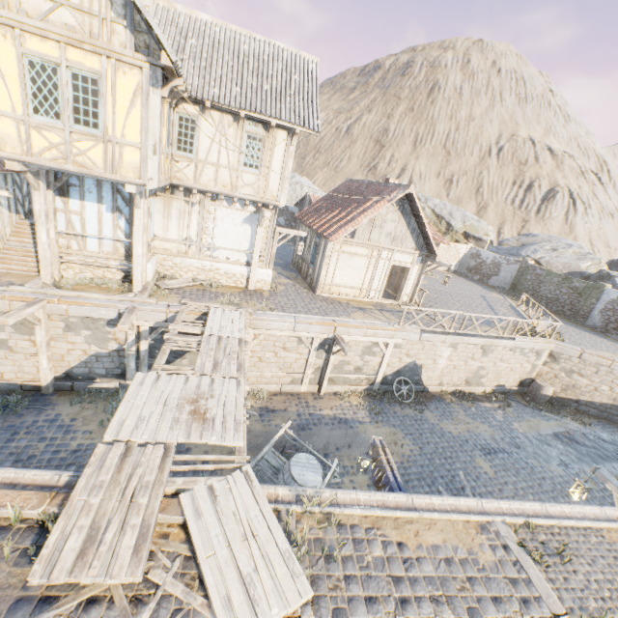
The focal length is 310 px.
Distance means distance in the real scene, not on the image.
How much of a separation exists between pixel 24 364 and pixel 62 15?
9849 millimetres

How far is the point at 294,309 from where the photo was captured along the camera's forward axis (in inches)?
531

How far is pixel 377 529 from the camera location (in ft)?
17.1

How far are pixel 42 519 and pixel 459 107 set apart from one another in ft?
278

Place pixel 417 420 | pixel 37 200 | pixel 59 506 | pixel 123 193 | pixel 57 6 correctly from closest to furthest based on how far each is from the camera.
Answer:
pixel 59 506, pixel 57 6, pixel 37 200, pixel 123 193, pixel 417 420

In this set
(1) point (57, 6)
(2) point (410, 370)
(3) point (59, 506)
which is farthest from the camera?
(2) point (410, 370)

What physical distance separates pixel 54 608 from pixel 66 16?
1126cm

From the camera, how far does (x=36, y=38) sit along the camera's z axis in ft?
23.9

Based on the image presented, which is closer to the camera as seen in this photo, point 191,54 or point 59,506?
point 59,506

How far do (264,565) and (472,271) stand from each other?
33785mm

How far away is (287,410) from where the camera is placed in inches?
485

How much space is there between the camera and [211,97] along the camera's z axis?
10875mm

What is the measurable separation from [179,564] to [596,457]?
1796 centimetres

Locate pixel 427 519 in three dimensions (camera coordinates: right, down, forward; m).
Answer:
(2.14, 3.81, 5.58)

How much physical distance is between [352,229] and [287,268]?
6.52 m

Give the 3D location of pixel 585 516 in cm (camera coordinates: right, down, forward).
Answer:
(576, 431, 643)

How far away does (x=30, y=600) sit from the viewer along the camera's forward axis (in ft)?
11.7

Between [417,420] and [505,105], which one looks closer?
[417,420]

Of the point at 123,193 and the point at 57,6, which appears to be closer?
the point at 57,6

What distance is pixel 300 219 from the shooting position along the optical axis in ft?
63.8

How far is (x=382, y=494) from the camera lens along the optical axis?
577cm

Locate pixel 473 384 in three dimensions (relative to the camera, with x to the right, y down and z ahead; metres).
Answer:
(8.95, 4.12, 16.80)

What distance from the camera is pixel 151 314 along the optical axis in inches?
413
